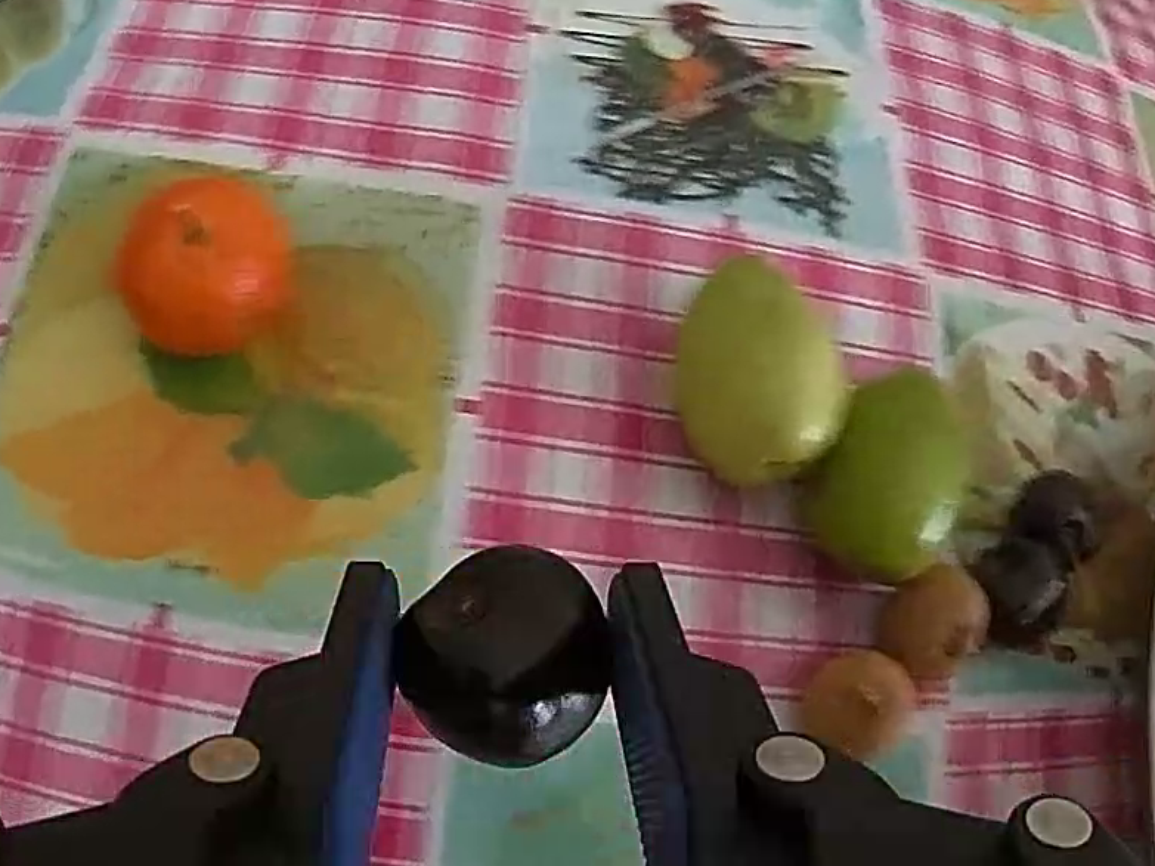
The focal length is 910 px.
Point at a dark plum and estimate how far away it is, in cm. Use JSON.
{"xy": [498, 692], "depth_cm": 10.8}
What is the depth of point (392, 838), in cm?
16.7
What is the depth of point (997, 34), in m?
0.301
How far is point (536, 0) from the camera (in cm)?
27.1
